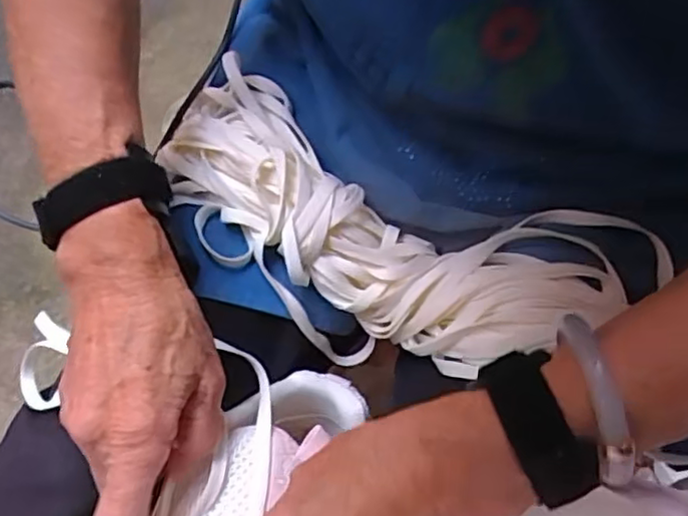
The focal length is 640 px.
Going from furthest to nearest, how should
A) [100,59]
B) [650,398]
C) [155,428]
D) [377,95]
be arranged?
[377,95] → [100,59] → [155,428] → [650,398]

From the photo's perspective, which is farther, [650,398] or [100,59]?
[100,59]

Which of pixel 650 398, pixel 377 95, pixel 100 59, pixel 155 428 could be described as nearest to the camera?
pixel 650 398

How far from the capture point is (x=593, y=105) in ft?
1.023

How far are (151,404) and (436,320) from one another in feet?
0.566

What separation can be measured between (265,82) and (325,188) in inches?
3.54

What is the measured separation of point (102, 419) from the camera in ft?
0.912

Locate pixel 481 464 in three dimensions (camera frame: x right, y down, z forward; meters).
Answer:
(0.051, 0.076, 0.234)

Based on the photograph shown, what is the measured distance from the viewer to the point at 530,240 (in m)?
0.373

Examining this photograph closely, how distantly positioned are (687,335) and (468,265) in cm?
15.5

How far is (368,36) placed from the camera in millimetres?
338

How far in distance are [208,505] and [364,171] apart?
0.678ft

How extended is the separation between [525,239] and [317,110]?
149mm

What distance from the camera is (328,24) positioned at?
0.358 m

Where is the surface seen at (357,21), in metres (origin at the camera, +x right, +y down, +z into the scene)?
(0.007, -0.124, 0.336)

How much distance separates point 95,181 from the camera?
0.962 ft

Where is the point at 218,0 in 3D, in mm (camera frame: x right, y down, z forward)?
(-220, -453, 1133)

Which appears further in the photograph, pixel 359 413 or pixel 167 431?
pixel 359 413

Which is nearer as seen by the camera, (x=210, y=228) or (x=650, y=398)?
(x=650, y=398)

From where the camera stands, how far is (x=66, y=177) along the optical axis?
11.73 inches

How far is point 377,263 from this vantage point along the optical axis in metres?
0.382

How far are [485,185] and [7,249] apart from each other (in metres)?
0.649

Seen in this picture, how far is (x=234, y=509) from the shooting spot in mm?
315
